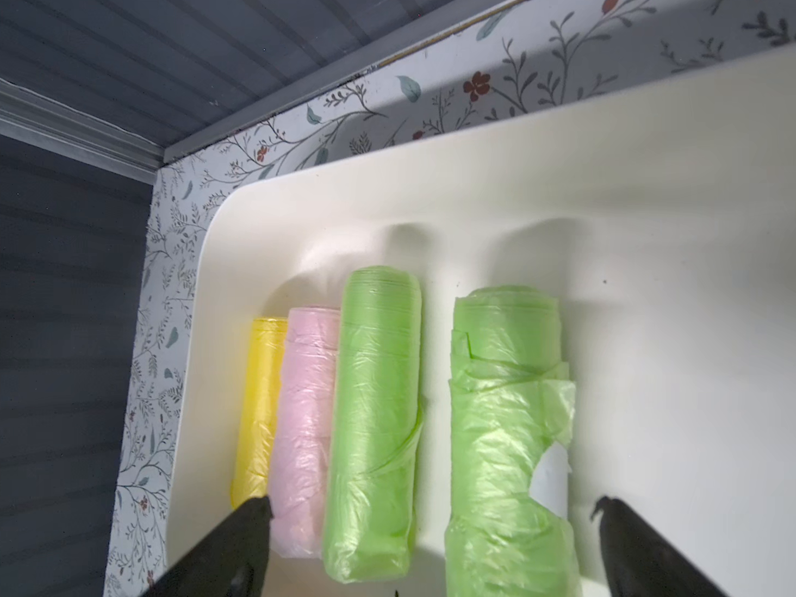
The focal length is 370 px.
Q: Which of the boxed pink roll located at (299, 466) or the boxed yellow roll located at (270, 328) leaves more empty space between itself and the top of the image?
A: the boxed pink roll
Q: Rotating the picture 90 degrees counterclockwise, which would sit farther left, the boxed yellow roll located at (270, 328) or the pale-green plastic trash-bag roll located at (368, 525)?
A: the boxed yellow roll
Q: Which answer, left or right, is the mistaken side of the gripper where the boxed pink roll located at (299, 466) sits in the camera view?
A: right
